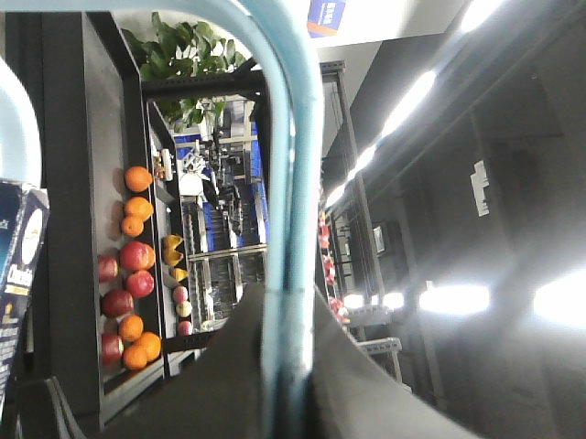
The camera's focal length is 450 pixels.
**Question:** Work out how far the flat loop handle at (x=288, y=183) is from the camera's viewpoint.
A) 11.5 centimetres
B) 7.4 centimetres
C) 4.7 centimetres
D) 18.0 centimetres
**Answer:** A)

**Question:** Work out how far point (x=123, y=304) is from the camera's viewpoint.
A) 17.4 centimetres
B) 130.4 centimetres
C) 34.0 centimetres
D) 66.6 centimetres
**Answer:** B)

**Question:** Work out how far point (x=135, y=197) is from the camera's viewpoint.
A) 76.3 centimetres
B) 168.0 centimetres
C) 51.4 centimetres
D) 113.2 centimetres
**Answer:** B)

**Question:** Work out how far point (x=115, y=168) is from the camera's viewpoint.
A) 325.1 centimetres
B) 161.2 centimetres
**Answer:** B)

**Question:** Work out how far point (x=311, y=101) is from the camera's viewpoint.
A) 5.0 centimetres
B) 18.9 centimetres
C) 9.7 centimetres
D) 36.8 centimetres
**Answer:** C)

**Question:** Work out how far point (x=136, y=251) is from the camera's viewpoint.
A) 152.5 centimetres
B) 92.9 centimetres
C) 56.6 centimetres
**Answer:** A)

